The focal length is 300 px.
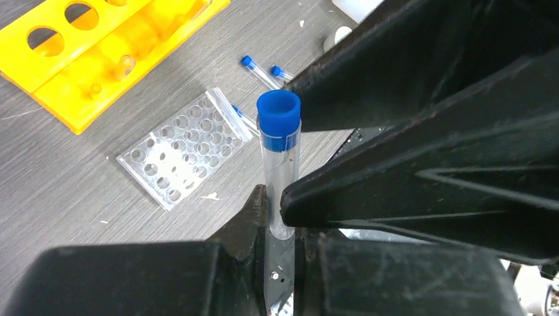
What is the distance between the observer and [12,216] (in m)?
0.282

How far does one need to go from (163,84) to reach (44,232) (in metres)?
0.193

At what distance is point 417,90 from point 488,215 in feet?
0.161

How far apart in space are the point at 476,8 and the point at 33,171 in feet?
1.186

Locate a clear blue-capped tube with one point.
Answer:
[279,131]

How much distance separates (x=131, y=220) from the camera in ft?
1.107

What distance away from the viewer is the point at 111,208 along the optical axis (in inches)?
12.82

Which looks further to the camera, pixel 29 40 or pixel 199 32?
pixel 199 32

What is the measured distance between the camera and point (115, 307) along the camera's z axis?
30 mm

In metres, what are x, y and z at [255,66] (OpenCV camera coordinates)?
(-0.031, -0.122, 0.398)

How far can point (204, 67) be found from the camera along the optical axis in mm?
369

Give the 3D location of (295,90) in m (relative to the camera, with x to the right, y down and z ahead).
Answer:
(0.005, -0.023, 0.102)

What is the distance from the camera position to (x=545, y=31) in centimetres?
8.7

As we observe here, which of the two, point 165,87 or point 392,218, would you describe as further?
point 165,87

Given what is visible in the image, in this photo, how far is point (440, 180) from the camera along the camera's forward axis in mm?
74

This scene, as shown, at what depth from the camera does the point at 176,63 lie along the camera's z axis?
13.83 inches

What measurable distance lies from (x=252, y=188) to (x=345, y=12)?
0.315m
